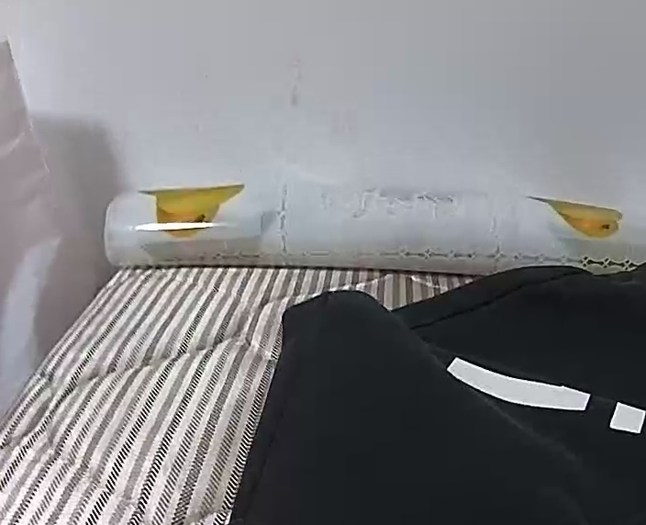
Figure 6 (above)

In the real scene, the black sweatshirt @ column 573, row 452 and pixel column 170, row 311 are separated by 0.215 meters, point to point.
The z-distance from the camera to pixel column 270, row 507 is 0.158 meters.
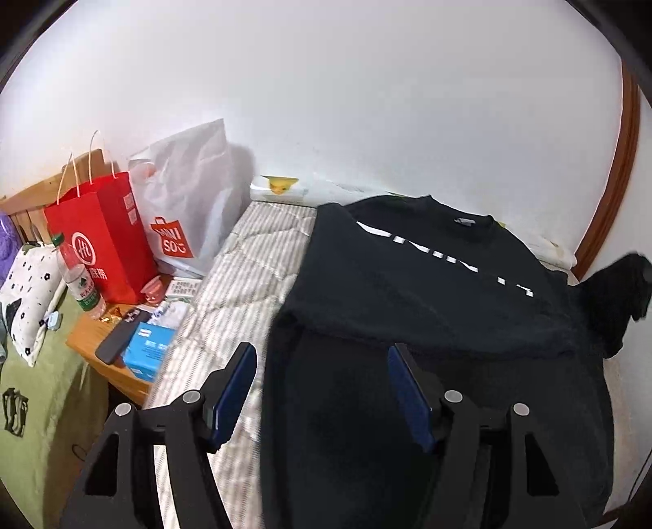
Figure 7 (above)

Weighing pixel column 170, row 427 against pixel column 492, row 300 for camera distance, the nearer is pixel column 170, row 427.
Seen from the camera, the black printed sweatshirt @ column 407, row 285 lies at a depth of 0.310 meters.
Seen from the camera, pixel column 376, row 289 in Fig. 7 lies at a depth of 0.298 meters.
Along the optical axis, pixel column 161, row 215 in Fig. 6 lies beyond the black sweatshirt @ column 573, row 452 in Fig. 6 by 0.166 meters.
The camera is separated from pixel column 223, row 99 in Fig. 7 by 0.358 meters.
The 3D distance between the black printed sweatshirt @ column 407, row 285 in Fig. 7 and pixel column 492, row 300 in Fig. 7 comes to 0.147 meters.
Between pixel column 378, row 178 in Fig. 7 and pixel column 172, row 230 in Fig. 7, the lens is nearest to pixel column 172, row 230 in Fig. 7.
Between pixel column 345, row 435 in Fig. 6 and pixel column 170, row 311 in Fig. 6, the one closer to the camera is pixel column 345, row 435 in Fig. 6.
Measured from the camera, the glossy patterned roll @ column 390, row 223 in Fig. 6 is 0.324 meters away.
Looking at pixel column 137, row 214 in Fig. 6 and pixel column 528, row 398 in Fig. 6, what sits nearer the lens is pixel column 528, row 398 in Fig. 6.
